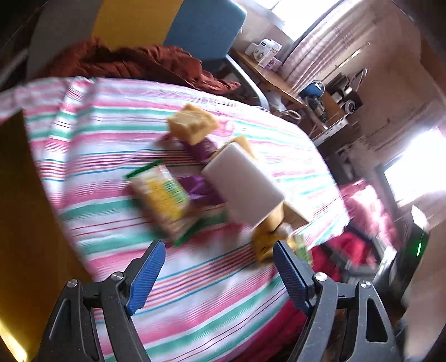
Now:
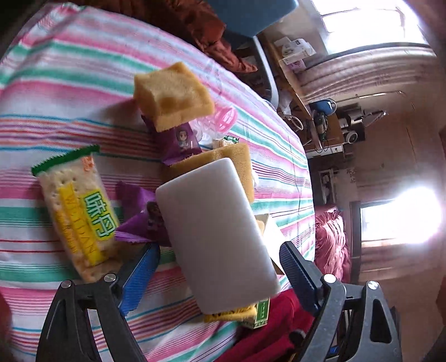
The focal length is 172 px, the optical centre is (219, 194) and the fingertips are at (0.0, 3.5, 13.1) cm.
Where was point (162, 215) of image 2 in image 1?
[211, 183]
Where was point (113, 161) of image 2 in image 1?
[171, 169]
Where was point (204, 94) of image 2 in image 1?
[210, 117]
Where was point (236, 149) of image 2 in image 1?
[238, 139]
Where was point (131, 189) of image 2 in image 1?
[187, 178]
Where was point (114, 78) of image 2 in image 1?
[150, 123]
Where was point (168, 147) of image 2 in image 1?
[201, 153]
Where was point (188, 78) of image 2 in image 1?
[198, 111]
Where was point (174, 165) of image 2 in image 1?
[208, 161]
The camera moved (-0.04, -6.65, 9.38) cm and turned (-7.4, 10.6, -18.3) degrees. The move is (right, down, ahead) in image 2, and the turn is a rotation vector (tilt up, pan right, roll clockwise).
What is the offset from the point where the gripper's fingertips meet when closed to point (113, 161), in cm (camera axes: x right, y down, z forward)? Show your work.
Match in image 1: (171, 169)
Lens distortion: large, but it mostly cancels out here
With the camera's turn undone = (171, 169) rotated by (7.4, -10.6, 18.3) degrees = (148, 123)
Shift in y = 123 - 161 = -38 px
Pixels from centre = 123 - 194 = -71 px
Depth = (focal length × move down - pixels from centre × move ahead) / shift = (172 × (-6.65) - (-71) × 9.38) / (-38) = (-1143.8 - (-665.98)) / (-38) = -477.82 / (-38) = 12.6 cm
Right of the camera ≈ -9.1 cm
Down from the camera ≈ -2.8 cm
Offset = (right, down, depth) - fingertips = (-9.1, -2.8, 12.6) - (0.0, 3.5, 13.1) = (-9.1, -6.3, -0.5) cm
Is that point where the fingertips would close? no
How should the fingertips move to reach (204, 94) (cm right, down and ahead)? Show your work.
Match in image 1: (210, 117)
Lens distortion: too large to triangulate
Depth by eye ≈ 13.5 cm
Right of the camera ≈ -1.4 cm
Down from the camera ≈ -8.9 cm
Offset = (right, down, depth) - fingertips = (-1.4, -8.9, 13.5) - (0.0, 3.5, 13.1) = (-1.4, -12.4, 0.4) cm
Is that point where the fingertips would close? no
